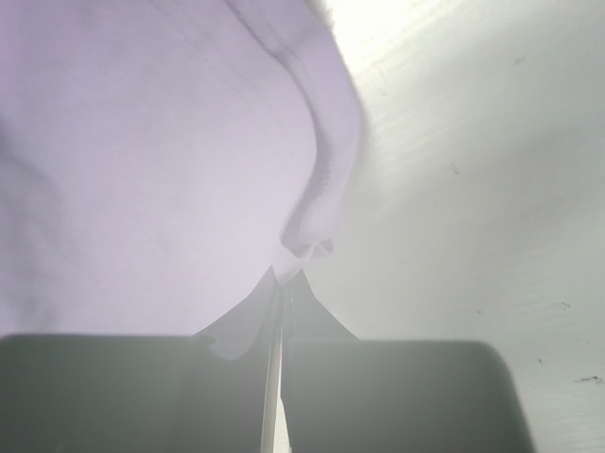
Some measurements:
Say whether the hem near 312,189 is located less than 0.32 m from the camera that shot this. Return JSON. {"result": true}
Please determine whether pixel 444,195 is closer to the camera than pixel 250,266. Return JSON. {"result": true}
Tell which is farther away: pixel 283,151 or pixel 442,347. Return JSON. {"result": "pixel 283,151"}
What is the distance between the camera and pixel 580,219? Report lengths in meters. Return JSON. {"result_m": 0.124}
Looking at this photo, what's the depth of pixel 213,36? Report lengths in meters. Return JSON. {"result_m": 0.127}
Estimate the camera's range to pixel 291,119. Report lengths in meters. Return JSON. {"result_m": 0.133}
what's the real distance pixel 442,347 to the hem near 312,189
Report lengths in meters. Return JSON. {"result_m": 0.113}
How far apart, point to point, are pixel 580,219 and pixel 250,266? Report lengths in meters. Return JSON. {"result_m": 0.126}
